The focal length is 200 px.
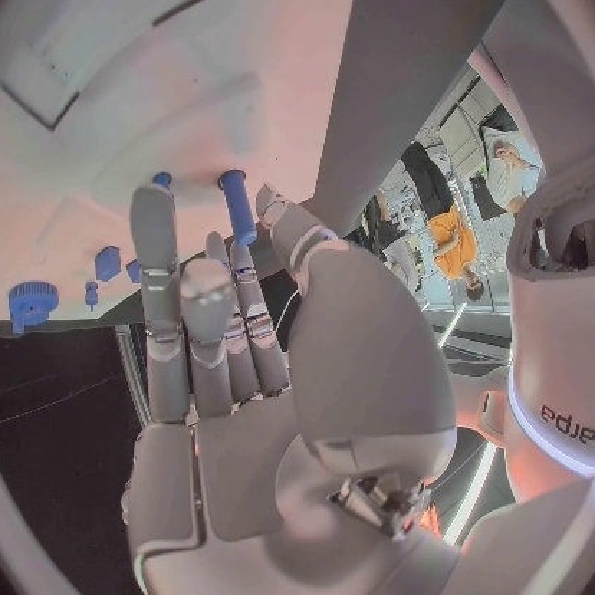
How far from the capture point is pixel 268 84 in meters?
0.076

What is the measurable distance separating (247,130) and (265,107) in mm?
16

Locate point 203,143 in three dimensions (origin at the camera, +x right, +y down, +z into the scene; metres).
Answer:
(-0.054, -0.069, 0.088)

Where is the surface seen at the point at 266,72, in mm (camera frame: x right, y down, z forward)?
(-15, -89, 69)

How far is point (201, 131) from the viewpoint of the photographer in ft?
0.264

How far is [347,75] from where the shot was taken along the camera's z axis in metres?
0.086

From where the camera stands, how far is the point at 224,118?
0.269 feet

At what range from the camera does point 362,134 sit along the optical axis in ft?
0.497

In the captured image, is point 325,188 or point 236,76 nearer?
point 236,76

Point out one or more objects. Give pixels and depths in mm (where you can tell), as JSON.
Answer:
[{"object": "gear", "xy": [32, 302]}, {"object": "blue peg", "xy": [240, 204], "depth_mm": 118}, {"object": "board", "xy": [101, 108]}]

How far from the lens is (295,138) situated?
12.4 centimetres

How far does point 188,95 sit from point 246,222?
0.227 feet

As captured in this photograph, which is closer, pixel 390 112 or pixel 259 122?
pixel 259 122

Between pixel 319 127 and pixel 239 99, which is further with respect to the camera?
pixel 319 127

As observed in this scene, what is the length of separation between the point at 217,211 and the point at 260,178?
0.047m

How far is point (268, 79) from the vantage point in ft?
0.241

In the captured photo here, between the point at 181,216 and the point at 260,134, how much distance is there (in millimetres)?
82

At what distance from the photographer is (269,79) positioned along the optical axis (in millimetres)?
74
